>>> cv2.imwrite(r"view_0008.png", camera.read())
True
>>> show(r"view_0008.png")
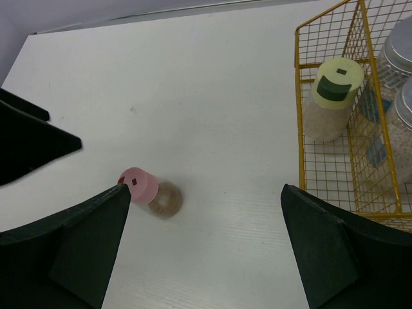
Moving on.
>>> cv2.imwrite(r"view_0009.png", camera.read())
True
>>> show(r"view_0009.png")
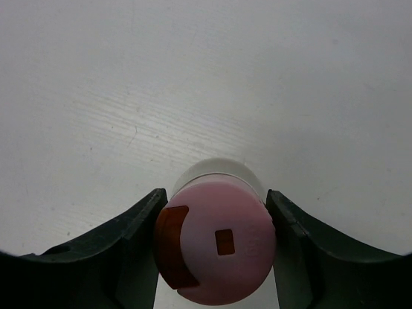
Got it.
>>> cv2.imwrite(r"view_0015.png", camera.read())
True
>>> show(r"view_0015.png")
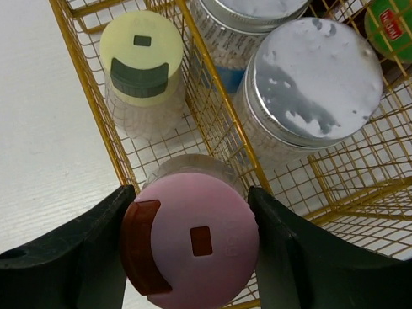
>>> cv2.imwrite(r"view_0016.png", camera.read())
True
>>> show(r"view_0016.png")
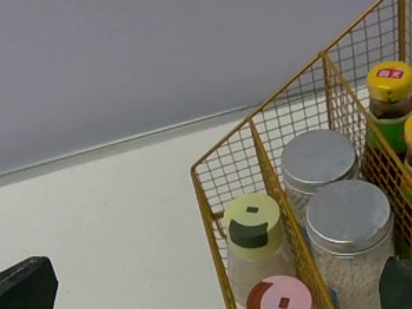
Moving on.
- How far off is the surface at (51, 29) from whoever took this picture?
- 0.685 m
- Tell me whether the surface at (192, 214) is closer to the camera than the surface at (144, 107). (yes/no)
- yes
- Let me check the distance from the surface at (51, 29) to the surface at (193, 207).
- 0.280 m
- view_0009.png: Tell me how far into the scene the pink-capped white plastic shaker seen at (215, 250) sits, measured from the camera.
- 0.111 m
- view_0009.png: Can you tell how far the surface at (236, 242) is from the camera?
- 0.111 m
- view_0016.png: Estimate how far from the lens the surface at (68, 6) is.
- 0.666 m
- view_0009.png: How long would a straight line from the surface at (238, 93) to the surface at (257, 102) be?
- 0.018 m
